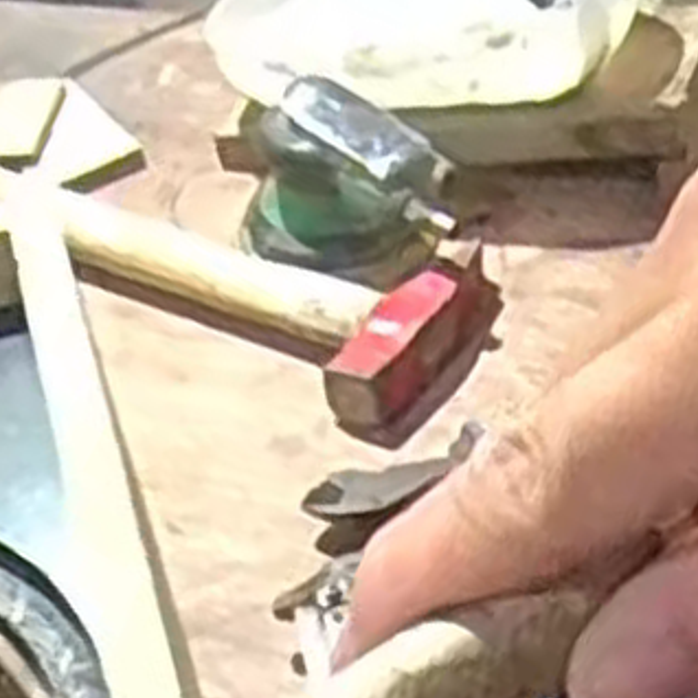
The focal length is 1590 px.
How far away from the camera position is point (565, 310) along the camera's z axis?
820 millimetres

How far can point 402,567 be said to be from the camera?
22.1cm

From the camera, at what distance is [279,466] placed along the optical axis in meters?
0.76

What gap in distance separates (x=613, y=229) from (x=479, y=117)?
0.329ft

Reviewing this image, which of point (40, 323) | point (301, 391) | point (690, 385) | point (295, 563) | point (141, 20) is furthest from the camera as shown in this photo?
point (141, 20)

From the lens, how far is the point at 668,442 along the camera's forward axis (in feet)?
0.68

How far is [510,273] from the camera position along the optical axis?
0.85 m

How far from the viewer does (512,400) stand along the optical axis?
2.547 feet

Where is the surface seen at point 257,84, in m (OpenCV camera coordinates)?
(-0.051, -0.148, 0.894)

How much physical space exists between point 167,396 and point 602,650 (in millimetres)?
592

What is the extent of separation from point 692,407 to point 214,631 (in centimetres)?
50.9

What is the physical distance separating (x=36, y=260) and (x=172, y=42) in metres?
0.67

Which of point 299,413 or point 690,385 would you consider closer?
point 690,385

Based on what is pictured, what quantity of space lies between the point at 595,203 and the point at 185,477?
287mm

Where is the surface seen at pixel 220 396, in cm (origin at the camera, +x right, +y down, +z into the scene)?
(-6.4, 2.4, 80.1)

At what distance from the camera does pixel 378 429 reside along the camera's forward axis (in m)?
0.77

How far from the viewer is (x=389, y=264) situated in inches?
33.68

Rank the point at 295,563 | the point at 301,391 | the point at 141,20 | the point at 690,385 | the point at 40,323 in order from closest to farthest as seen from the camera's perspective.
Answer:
1. the point at 690,385
2. the point at 40,323
3. the point at 295,563
4. the point at 301,391
5. the point at 141,20

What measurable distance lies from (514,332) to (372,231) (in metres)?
0.10

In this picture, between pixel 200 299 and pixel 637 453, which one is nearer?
pixel 637 453

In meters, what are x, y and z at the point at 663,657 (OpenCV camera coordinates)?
(0.044, 0.043, 0.221)

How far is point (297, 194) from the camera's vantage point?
842mm

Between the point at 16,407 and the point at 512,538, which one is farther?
the point at 16,407
